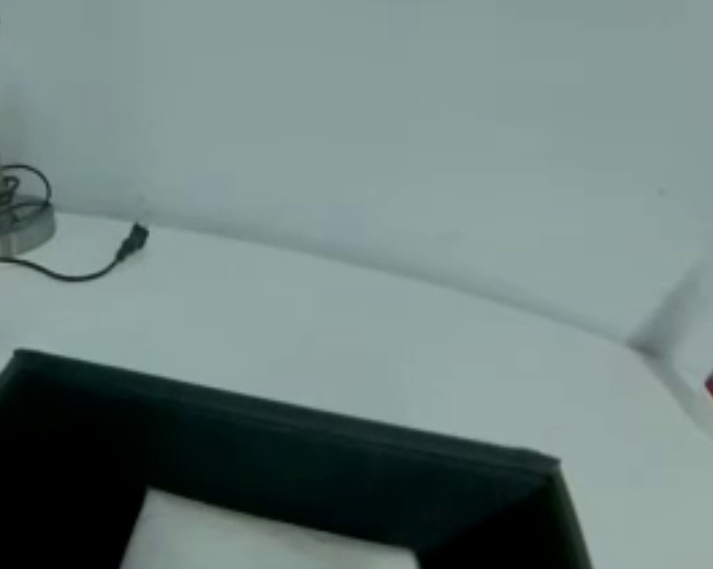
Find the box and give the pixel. (220, 437)
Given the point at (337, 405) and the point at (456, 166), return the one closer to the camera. the point at (337, 405)
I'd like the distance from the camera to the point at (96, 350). 10.0 inches
